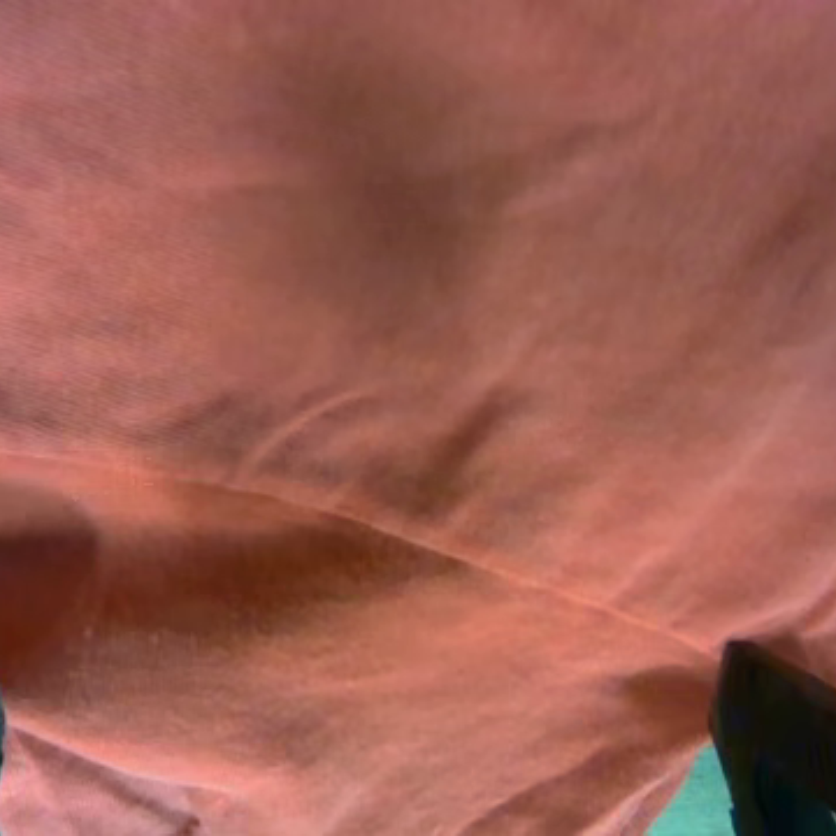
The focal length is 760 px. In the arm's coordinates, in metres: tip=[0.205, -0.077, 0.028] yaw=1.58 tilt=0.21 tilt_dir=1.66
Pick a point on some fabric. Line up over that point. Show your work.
Fabric: at (337, 368)
Going straight down, the gripper lands at: (308, 518)
Error right in the picture ≈ 0.005 m
Error up in the picture ≈ 0.027 m
Picture right, in the arm's axes = (cos(yaw), sin(yaw)) = (cos(1.58), sin(1.58)) = (-0.009, 1.000)
Picture up, in the arm's axes = (-sin(yaw), cos(yaw)) = (-1.000, -0.009)
Move = error right × picture right + error up × picture up = 0.005 × (-0.009, 1.000) + 0.027 × (-1.000, -0.009) = (-0.027, 0.005) m
Goal = tip + move = (0.205, -0.077) + (-0.027, 0.005) = (0.178, -0.072) m
Length of the move = √((-0.027)² + 0.005²) = 0.027 m
Lined up before the move (within 0.02 m)? 0.027 ≥ 0.02, so no
